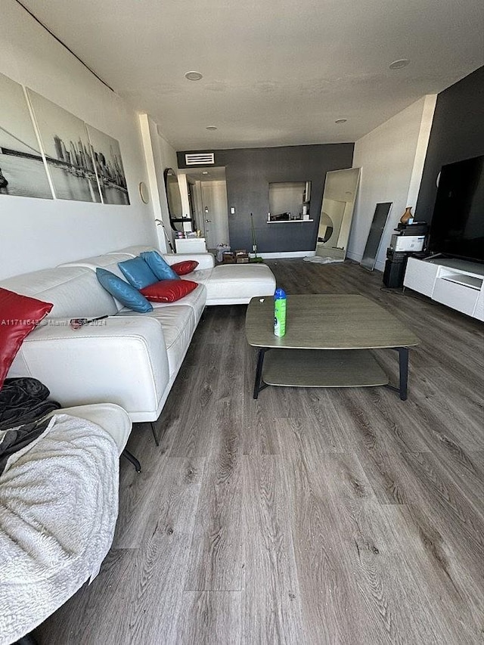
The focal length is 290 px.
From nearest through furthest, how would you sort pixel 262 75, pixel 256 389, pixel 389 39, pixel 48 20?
pixel 256 389, pixel 48 20, pixel 389 39, pixel 262 75

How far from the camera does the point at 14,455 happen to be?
2.71 feet

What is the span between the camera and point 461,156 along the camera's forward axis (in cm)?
337

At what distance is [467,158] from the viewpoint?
3.11 meters

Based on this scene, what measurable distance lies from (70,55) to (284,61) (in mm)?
1925

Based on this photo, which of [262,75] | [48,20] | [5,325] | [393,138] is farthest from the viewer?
[393,138]

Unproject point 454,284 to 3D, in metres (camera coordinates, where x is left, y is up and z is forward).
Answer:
(-2.09, 0.37, 2.80)

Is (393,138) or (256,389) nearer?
(256,389)

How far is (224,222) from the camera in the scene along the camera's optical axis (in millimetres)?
8609

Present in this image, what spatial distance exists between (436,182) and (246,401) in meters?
4.01

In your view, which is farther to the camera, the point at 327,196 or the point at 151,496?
the point at 327,196

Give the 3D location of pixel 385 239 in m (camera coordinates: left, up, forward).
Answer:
(-2.49, 1.45, 4.96)

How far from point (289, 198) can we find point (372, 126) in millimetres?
2476

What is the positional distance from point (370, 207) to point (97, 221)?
16.2ft

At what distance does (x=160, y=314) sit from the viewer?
197 cm

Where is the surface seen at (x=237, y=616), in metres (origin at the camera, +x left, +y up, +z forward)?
(0.01, -0.84, 0.81)

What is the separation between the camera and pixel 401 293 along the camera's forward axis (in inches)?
148

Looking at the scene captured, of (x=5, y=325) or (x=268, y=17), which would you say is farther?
(x=268, y=17)

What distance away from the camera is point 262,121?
14.8 ft

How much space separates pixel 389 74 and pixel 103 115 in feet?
10.1

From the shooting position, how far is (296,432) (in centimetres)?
148

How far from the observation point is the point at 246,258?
6.17m

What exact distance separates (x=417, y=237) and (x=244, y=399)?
3.39m
